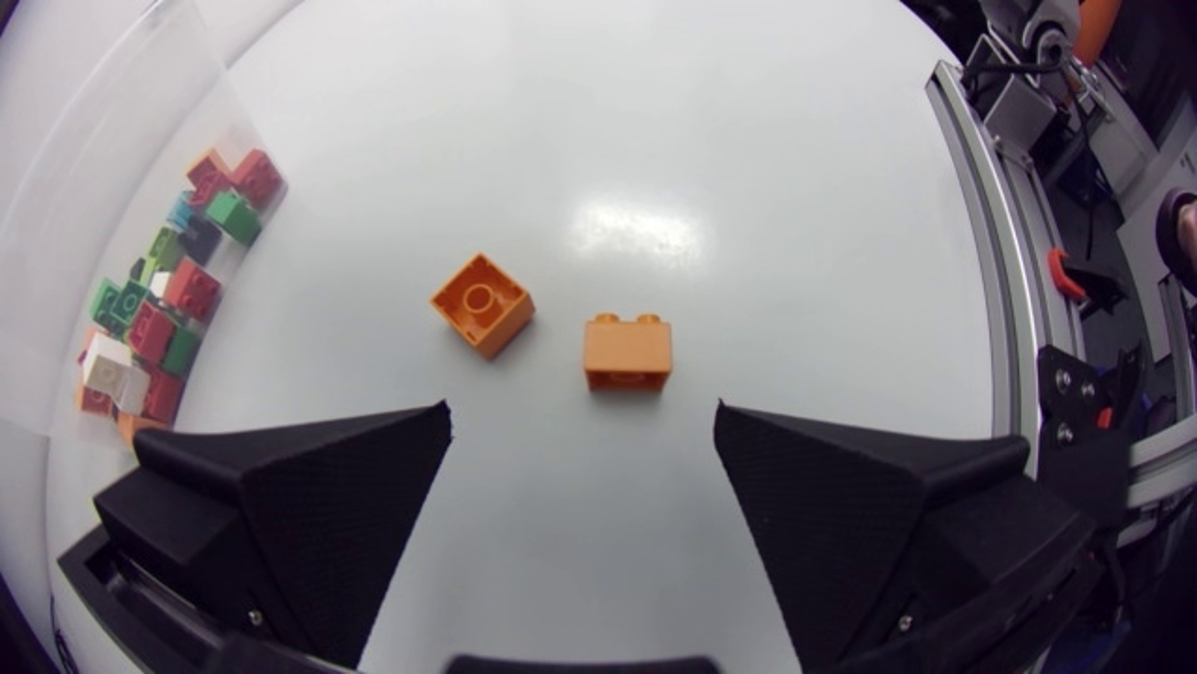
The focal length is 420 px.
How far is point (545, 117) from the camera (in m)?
0.250
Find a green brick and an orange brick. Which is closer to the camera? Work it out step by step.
Green brick: at (230, 212), depth ≈ 20.3 cm
Orange brick: at (625, 347), depth ≈ 15.2 cm
Comparison: 15.2 < 20.3
Answer: orange brick
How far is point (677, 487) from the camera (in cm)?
15.8
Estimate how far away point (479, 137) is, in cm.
24.7
